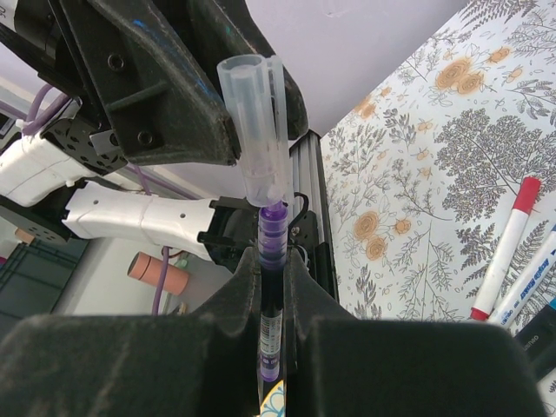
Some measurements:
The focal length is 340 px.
> Where along the depth axis is the spot at column 113, row 242, counting from the camera?
a: 330.1 cm
b: 231.2 cm
b: 231.2 cm
> Would you say the spot at column 47, row 264 or the spot at column 523, row 120 is farther from the camera?
a: the spot at column 523, row 120
b: the spot at column 47, row 264
b: the spot at column 47, row 264
> Work out how far the spot at column 212, row 56 is from the camera's viewpoint.
a: 11.5 cm
b: 1.1 cm
c: 5.3 cm
d: 2.4 cm
a: 11.5 cm
> Could you estimate how far the spot at column 462, row 96 is from the camera?
a: 19.5 cm
b: 78.6 cm
c: 39.1 cm
d: 157.8 cm
c: 39.1 cm
> Let me know the depth of the spot at column 91, row 289.
a: 120.0 cm
b: 67.6 cm
c: 212.8 cm
c: 212.8 cm
> What is the true 3D distance from the spot at column 211, row 138 to the spot at column 113, row 242?
a: 249.6 cm
b: 399.1 cm
a: 249.6 cm
> How far is the spot at column 211, row 138 from where the picture was taken?
a: 8.6 cm
b: 14.4 cm
a: 8.6 cm
